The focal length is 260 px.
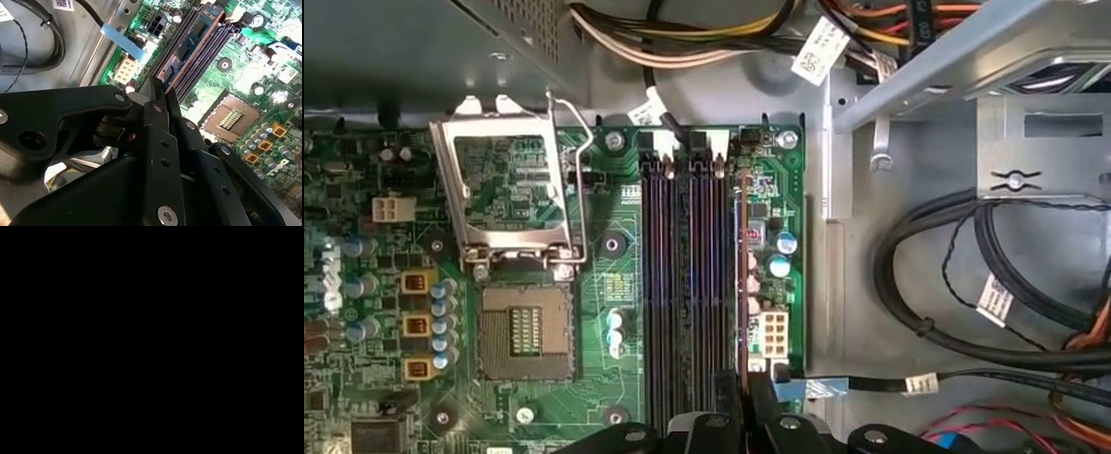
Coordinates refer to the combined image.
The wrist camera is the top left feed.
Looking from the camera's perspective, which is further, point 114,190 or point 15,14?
point 15,14

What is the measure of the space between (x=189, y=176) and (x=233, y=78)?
136 mm

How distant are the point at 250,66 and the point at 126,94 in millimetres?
122

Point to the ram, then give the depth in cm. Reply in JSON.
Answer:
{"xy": [194, 44], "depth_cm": 15.1}

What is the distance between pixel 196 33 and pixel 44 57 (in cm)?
12.7

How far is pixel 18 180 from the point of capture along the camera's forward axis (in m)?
0.066

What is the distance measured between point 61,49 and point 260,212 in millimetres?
174

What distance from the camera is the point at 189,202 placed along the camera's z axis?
8.1 centimetres

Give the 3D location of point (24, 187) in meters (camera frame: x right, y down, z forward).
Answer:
(-0.033, 0.019, 0.066)

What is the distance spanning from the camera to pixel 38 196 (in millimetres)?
66

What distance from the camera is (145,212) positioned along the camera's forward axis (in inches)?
2.42

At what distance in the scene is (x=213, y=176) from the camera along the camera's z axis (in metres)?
0.086

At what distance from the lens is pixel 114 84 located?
208mm

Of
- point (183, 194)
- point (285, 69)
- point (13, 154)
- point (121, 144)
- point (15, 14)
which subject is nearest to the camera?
point (13, 154)

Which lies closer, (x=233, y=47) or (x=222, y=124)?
(x=233, y=47)

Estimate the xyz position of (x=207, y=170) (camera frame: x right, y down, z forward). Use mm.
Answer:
(20, 20, 89)

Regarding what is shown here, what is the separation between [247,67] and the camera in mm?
203

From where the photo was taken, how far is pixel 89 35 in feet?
0.653
